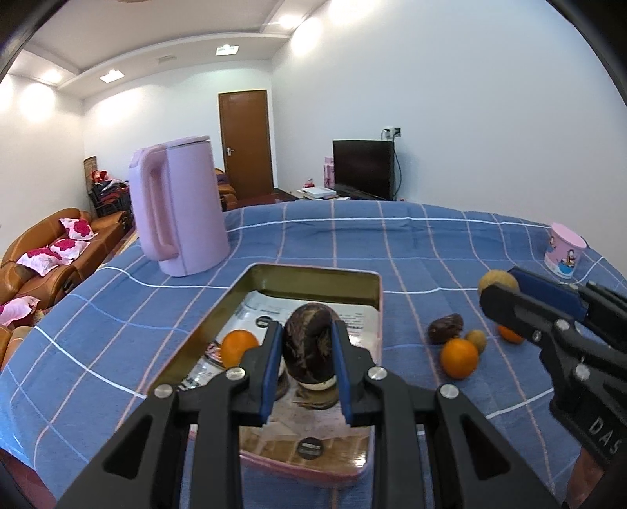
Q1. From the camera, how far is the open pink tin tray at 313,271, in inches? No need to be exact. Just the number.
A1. 10

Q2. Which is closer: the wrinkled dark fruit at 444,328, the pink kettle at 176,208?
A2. wrinkled dark fruit

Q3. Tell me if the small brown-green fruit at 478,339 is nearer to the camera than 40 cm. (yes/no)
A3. Yes.

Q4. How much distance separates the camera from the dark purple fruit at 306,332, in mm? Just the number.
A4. 112

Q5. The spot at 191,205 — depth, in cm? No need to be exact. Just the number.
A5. 32

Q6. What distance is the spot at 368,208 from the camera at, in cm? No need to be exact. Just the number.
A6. 43

